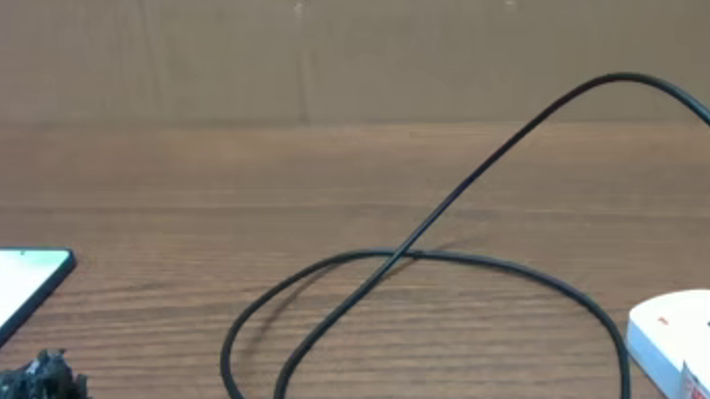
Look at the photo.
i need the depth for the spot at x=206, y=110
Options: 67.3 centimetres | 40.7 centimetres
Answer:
67.3 centimetres
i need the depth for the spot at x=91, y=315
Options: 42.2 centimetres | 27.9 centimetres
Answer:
42.2 centimetres
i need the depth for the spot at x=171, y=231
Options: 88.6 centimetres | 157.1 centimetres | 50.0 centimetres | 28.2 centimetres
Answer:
50.0 centimetres
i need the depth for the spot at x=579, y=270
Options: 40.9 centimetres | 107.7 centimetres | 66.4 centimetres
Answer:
40.9 centimetres
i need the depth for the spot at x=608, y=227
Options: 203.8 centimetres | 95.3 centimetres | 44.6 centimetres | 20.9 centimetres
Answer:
44.6 centimetres
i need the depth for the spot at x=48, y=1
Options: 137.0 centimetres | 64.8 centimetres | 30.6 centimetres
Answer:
64.8 centimetres
